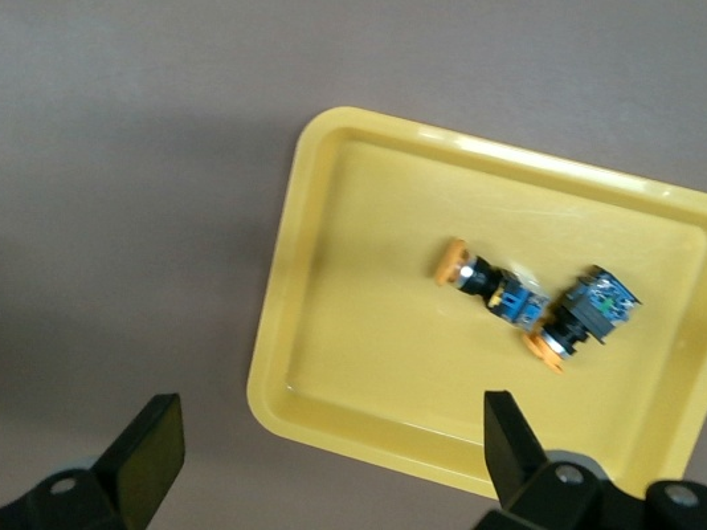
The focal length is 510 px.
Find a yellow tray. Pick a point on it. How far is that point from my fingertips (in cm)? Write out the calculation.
Where the fingertips would meet: pixel (333, 400), depth ≈ 16.4 cm
Yellow tray: pixel (377, 361), depth ≈ 41.6 cm
Forward = object depth − fingertip depth = 41.6 − 16.4 = 25.2 cm
Right of the fingertips ≈ 2.0 cm
Down from the fingertips ≈ 6.0 cm
Total distance = √(forward² + right² + down²) = √(25.2² + 2.0² + 6.0²) = 26.0 cm
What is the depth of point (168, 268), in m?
0.425
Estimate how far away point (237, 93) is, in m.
0.396
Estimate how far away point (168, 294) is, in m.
0.428
